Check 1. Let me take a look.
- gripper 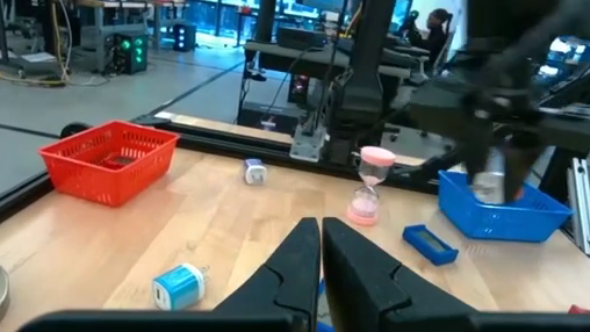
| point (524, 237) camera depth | 52 cm. |
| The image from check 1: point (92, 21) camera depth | 415 cm. |
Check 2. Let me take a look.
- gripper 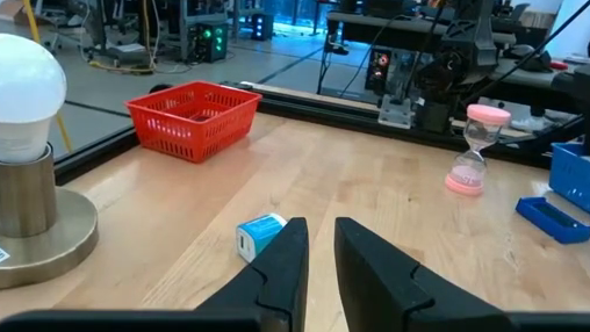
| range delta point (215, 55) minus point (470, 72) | 376 cm. |
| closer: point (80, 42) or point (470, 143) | Point (470, 143). |
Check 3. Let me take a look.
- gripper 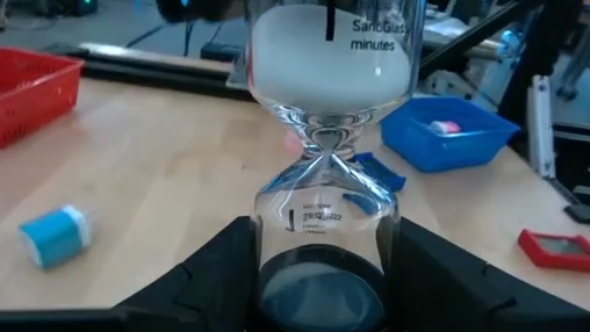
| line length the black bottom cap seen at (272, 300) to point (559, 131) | 67 cm. |
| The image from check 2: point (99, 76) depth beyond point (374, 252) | 351 cm. |
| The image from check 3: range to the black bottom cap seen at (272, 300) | 8 cm. |
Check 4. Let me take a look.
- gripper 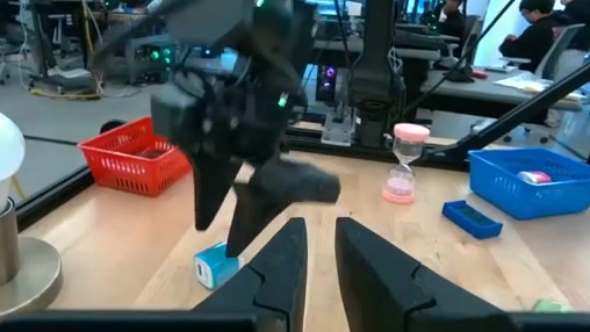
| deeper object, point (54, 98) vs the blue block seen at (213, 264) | Point (54, 98). |
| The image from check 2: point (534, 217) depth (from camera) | 40 cm. |
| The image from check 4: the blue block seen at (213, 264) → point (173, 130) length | 13 cm. |
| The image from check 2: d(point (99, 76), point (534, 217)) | 397 cm. |
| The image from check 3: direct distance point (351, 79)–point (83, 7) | 452 cm. |
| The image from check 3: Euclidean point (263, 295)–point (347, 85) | 5 cm. |
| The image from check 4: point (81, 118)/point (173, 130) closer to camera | Point (173, 130). |
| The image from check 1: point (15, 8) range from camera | 353 cm. |
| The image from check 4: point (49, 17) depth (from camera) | 350 cm. |
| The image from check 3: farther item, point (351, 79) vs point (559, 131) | Point (559, 131). |
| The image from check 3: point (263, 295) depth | 8 cm. |
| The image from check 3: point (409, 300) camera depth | 9 cm. |
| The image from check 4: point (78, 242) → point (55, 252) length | 5 cm. |
